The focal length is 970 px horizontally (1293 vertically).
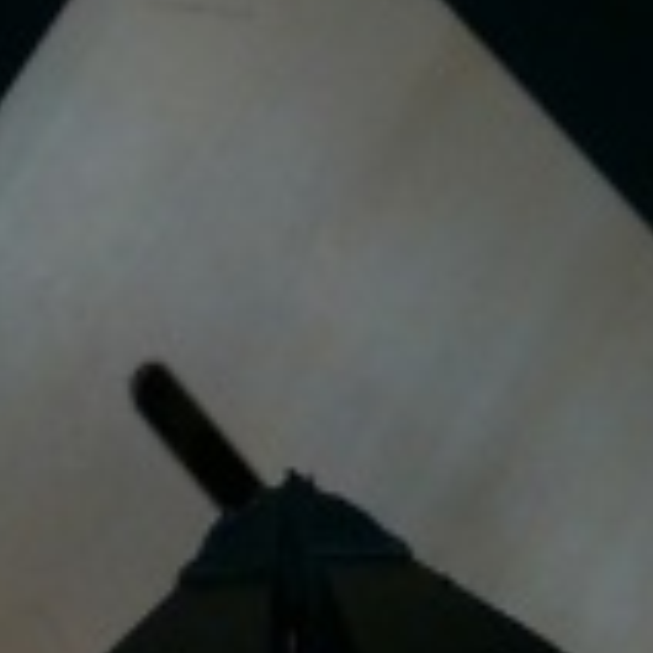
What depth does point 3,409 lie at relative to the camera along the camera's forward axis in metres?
0.170

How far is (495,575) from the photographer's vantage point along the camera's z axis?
0.554 ft

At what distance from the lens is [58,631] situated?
165mm

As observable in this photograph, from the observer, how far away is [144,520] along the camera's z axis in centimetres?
16.8

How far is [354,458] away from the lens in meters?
0.170

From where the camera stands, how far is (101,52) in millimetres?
178
